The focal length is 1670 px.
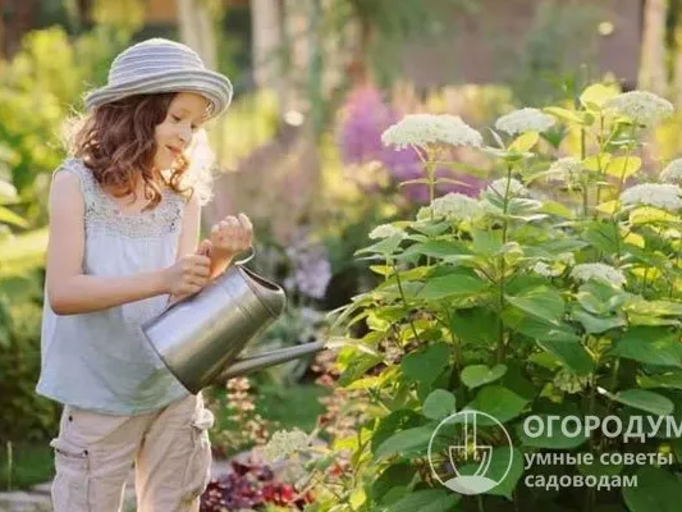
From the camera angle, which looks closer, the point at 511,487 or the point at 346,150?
the point at 511,487

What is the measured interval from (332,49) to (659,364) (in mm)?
12838

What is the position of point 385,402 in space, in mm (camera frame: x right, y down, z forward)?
(82, 270, 3068)

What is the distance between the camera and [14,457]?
192 inches

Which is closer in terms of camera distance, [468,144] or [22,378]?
[468,144]

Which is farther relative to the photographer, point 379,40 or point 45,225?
point 379,40

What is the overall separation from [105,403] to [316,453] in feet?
3.23

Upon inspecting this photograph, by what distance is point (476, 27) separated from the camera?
18.9 m

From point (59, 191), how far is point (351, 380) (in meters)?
0.64

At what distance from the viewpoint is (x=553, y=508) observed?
2897mm

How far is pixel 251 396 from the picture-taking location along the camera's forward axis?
18.3 feet

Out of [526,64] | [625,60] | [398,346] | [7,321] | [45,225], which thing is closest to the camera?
[398,346]

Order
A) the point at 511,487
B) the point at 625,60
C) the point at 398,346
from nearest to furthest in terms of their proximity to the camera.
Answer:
the point at 511,487 → the point at 398,346 → the point at 625,60

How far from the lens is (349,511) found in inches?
122

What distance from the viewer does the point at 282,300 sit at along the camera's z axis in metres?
3.04

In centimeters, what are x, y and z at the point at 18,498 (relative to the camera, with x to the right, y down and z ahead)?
(-87, 65, 448)

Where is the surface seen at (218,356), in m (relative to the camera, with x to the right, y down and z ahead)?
(-0.22, 0.18, 3.00)

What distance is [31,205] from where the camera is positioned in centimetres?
915

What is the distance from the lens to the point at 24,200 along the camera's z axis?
29.4ft

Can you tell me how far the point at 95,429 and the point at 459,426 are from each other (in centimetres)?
73

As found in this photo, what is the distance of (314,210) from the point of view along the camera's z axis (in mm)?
6801

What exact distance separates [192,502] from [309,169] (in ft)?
12.1

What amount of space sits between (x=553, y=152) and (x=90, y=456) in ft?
5.20
